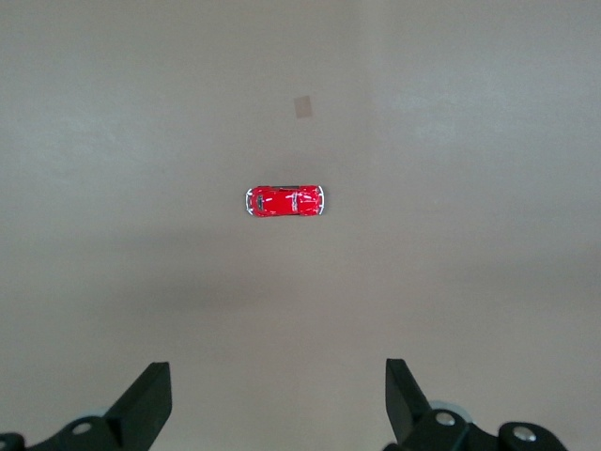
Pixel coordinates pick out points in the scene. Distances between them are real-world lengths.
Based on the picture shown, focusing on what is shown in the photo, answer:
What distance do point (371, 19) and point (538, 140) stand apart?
0.989 ft

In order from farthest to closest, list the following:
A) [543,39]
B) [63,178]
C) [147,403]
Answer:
[63,178]
[543,39]
[147,403]

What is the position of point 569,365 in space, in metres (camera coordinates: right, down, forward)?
(0.433, 0.222, 0.587)

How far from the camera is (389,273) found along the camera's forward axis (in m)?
0.574

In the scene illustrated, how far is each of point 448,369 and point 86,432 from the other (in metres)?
0.603

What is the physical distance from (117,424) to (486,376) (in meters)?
0.628

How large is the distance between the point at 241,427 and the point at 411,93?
607mm

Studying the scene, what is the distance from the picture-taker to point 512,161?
1.766ft

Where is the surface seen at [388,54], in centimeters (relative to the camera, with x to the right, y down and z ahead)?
(12.2, -25.2, 51.9)

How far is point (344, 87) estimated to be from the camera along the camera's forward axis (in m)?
0.530

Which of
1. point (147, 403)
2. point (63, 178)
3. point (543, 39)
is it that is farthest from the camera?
point (63, 178)

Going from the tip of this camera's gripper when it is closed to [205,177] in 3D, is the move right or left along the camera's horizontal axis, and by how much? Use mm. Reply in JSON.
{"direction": "left", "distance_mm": 140}

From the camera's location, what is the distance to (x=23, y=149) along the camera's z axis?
55.6 centimetres

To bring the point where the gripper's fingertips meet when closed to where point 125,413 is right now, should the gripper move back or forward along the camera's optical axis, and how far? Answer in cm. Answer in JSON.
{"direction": "back", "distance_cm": 5.0}

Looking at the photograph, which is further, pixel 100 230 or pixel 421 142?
pixel 100 230

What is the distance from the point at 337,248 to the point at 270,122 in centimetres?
21.6

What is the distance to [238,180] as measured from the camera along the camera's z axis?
558 millimetres

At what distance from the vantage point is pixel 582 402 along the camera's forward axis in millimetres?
596

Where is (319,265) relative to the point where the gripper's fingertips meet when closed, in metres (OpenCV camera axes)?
(0.036, -0.006, 0.412)

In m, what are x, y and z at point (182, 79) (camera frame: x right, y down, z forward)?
(-0.178, -0.222, 0.534)

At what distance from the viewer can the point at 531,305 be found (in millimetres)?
573

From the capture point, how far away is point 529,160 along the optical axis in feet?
1.762

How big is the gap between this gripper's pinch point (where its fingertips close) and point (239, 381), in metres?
0.495

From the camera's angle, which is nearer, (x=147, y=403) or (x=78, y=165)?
(x=147, y=403)

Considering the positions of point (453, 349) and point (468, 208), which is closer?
point (468, 208)

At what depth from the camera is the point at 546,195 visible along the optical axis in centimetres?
54.5

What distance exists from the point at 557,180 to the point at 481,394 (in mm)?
362
